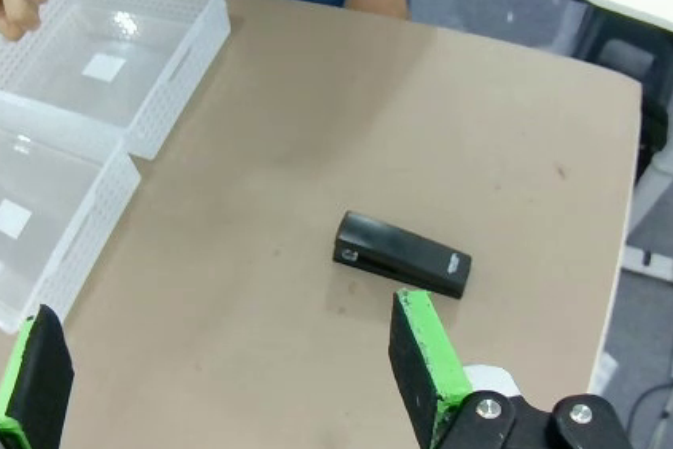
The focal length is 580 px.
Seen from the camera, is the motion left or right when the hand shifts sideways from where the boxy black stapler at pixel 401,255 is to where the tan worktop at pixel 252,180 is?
left
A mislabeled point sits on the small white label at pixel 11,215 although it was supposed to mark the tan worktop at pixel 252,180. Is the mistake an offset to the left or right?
left
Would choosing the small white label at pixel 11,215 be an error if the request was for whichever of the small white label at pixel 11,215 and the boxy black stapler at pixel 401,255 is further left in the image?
no
